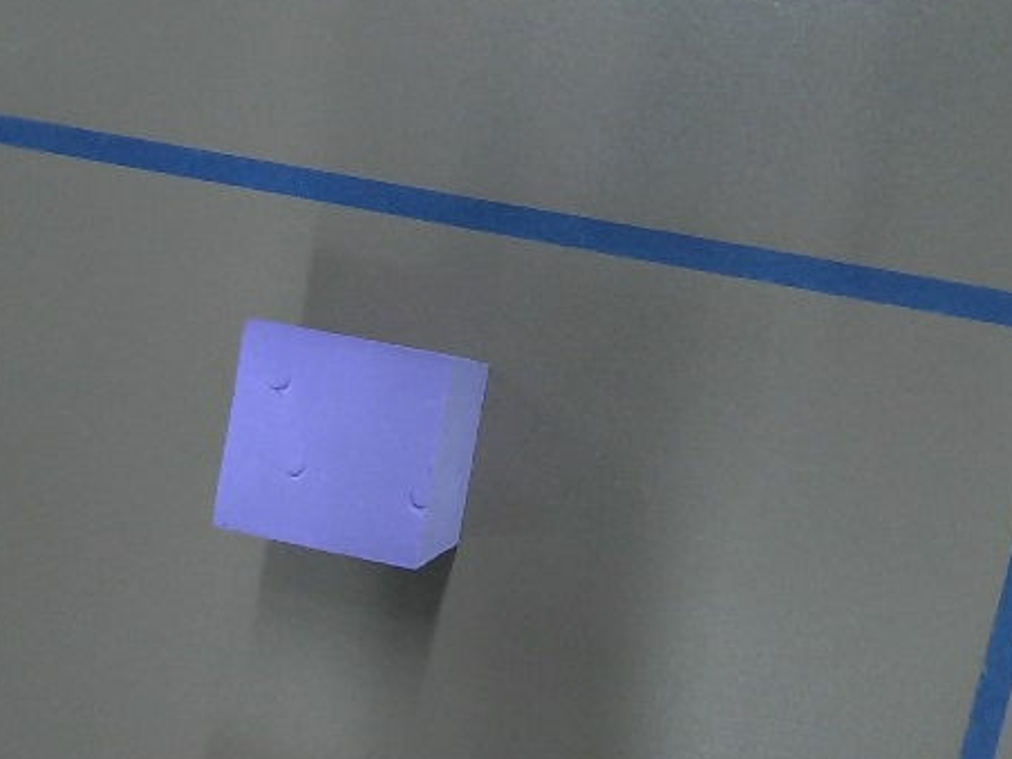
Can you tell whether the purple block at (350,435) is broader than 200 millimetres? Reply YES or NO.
NO.
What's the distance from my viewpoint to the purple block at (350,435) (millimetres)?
~285 millimetres.
